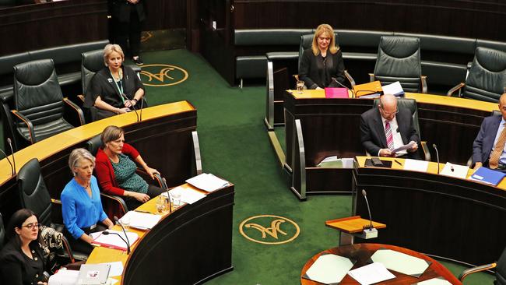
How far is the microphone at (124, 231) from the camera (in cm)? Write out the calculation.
Opposite edges: (115, 217), (130, 252)
Physical span parallel to the image plane ~ 25.9 cm
Span in the image = sqrt((130 - 115)**2 + (252 - 217)**2) = 38 px
Focal length ~ 1550 px
Depth = focal length * physical span / span in the image = 1550 * 25.9 / 38 = 1056.4 cm
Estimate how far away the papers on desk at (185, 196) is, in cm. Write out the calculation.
Opposite edges: (169, 197), (205, 195)
Physical span parallel to the image plane ~ 28.8 cm
Span in the image = sqrt((205 - 169)**2 + (197 - 195)**2) = 36 px
Depth = focal length * physical span / span in the image = 1550 * 28.8 / 36 = 1240.0 cm
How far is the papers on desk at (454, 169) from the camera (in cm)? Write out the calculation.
Opposite edges: (442, 168), (467, 173)
Physical span parallel to the image plane ~ 22.2 cm
Span in the image = sqrt((467 - 442)**2 + (173 - 168)**2) = 25 px
Depth = focal length * physical span / span in the image = 1550 * 22.2 / 25 = 1376.4 cm
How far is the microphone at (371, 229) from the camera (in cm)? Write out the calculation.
Opposite edges: (364, 189), (365, 239)
Physical span parallel to the image plane ~ 36.2 cm
Span in the image = sqrt((365 - 364)**2 + (239 - 189)**2) = 50 px
Depth = focal length * physical span / span in the image = 1550 * 36.2 / 50 = 1122.2 cm
